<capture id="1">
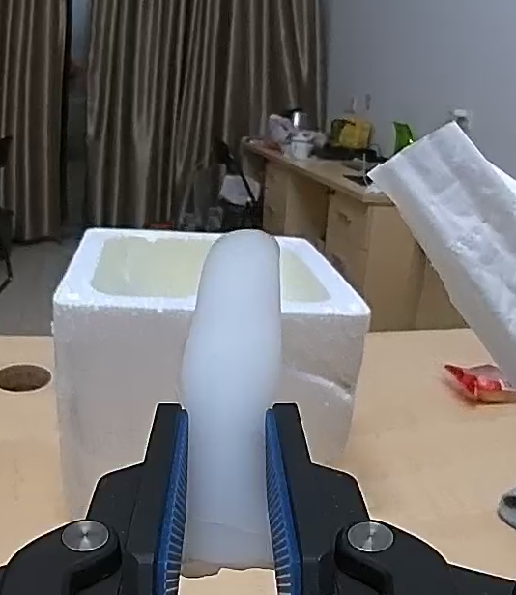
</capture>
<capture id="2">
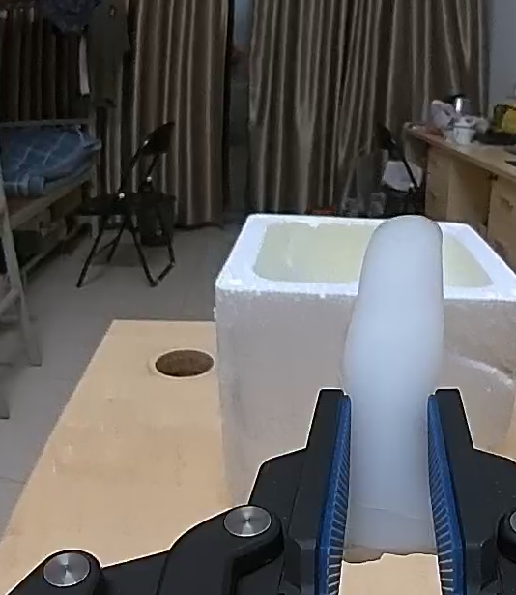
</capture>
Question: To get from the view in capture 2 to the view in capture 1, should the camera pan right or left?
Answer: right

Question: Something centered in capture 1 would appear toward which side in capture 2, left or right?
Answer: right

